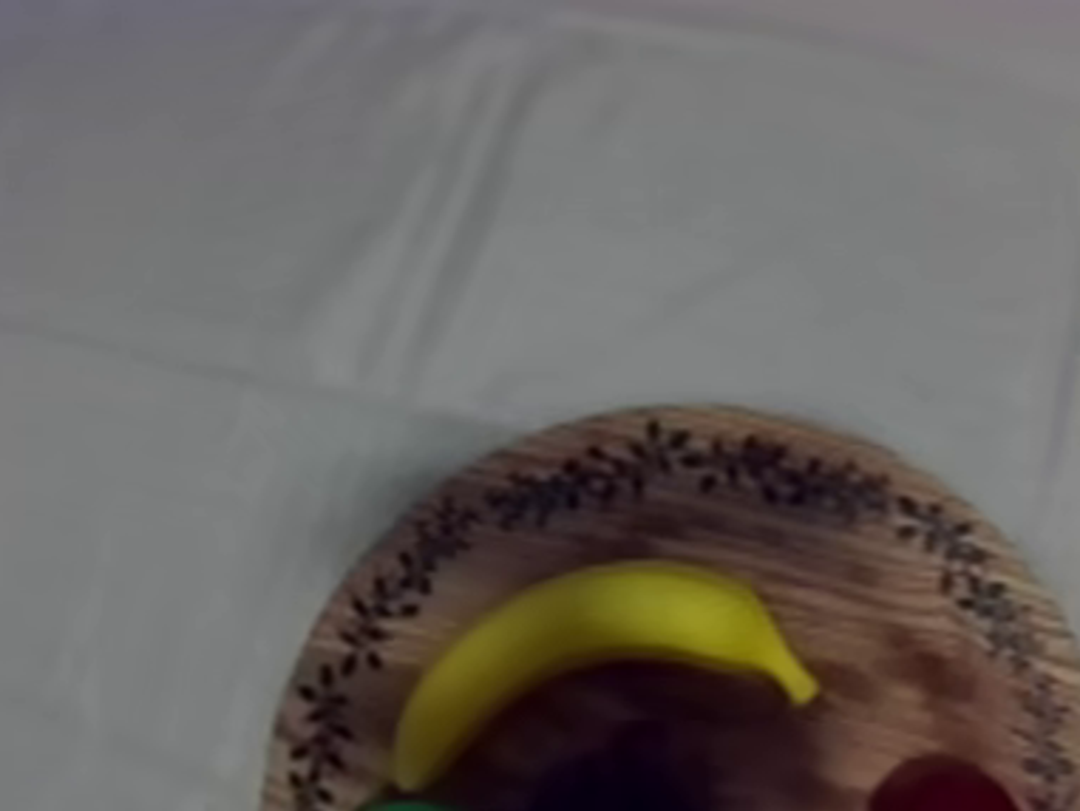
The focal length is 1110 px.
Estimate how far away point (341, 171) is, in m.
0.440
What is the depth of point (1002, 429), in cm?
39.7
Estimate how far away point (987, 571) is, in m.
0.377
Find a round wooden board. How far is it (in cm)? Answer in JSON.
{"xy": [749, 494], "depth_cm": 39.1}
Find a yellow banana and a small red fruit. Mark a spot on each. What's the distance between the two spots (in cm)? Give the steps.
Yellow banana: at (650, 608), depth ≈ 36.1 cm
Small red fruit: at (942, 809), depth ≈ 33.1 cm
Offset in the image plane ≈ 11.1 cm
Depth offset = 36.1 − 33.1 = 3.0 cm
Straight-line distance = √(offset in the image plane² + depth offset²) = √(11.1² + 3.0²) = 11.5 cm
